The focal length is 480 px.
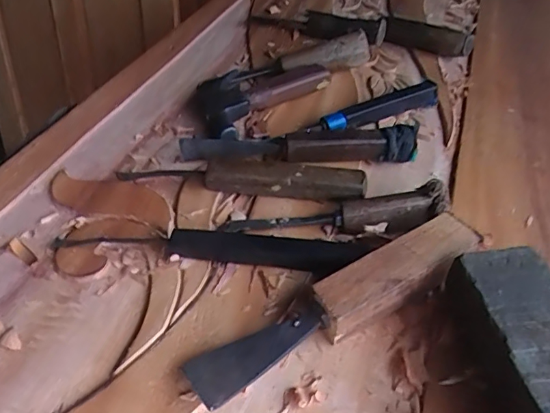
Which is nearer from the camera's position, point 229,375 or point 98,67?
point 229,375

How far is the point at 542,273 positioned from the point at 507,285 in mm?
26

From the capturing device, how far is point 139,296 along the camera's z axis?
0.35 metres

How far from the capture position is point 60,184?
0.44 meters

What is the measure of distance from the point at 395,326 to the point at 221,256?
0.448 ft

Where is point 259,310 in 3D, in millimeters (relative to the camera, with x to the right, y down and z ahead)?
(-11, 73, 340)

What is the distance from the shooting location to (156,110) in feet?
1.73

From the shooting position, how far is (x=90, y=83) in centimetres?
158.9

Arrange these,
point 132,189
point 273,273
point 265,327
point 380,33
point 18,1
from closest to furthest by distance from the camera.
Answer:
point 265,327
point 273,273
point 132,189
point 380,33
point 18,1

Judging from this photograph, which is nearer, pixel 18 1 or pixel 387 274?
pixel 387 274

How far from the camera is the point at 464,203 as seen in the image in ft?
1.39

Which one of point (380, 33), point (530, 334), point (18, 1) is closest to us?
point (530, 334)

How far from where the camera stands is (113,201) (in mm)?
419

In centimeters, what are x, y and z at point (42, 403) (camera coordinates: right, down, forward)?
(-14.2, 12.0, 29.5)

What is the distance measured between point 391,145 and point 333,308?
196mm

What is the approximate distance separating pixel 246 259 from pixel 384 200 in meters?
0.12

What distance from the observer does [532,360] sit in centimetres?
26.5

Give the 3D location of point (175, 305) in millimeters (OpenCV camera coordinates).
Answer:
(-70, 70, 341)

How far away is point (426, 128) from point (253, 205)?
20.6 centimetres

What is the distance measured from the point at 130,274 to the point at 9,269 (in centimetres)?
9.5

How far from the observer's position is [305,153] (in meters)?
0.45

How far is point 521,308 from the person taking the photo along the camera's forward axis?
0.29m

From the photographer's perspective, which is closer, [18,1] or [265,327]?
[265,327]
